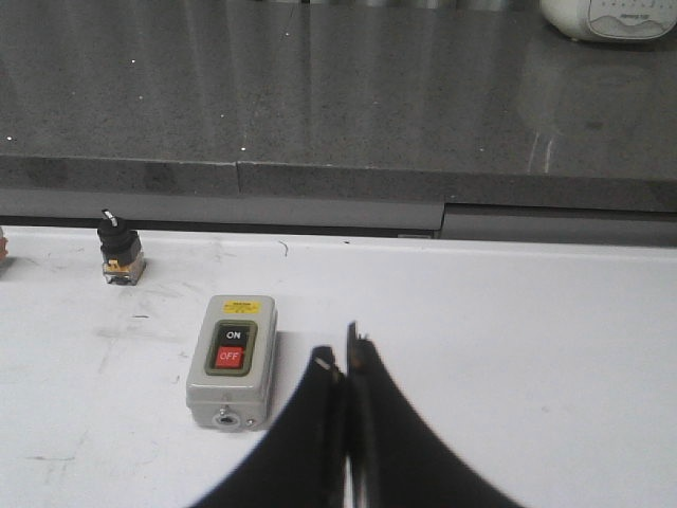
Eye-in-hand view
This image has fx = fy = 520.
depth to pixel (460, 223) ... 0.593 m
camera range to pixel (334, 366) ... 0.097 m
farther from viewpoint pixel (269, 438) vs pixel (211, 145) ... pixel (211, 145)
